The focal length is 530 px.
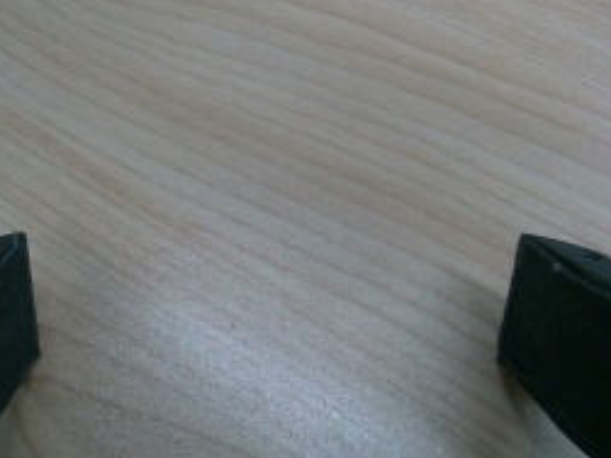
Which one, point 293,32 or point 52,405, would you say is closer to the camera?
point 52,405

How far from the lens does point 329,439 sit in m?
0.09

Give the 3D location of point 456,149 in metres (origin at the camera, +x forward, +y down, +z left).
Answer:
(0.126, -0.018, -0.033)

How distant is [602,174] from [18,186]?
12.8 centimetres

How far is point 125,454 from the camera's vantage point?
3.41 inches

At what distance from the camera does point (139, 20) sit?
0.13 meters

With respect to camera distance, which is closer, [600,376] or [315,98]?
[600,376]

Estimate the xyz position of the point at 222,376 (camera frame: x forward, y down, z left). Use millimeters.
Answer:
(95, 27, 15)

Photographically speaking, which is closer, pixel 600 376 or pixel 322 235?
pixel 600 376

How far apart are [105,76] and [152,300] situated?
0.06 m

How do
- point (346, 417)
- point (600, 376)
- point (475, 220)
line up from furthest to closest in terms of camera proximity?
point (475, 220) > point (346, 417) > point (600, 376)

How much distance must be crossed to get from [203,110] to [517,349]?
0.08 m

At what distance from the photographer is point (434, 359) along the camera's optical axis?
10.2cm

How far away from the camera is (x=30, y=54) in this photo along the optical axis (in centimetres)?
12.4

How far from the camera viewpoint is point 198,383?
0.308ft

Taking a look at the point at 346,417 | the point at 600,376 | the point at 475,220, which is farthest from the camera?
the point at 475,220

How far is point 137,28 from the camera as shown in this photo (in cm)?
13.2

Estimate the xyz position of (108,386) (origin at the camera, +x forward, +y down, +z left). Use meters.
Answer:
(0.091, 0.028, 0.036)

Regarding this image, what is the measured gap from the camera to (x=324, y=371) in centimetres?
9.8

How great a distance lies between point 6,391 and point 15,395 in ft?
0.06

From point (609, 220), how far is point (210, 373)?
0.09 metres

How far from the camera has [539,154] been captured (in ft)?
0.42
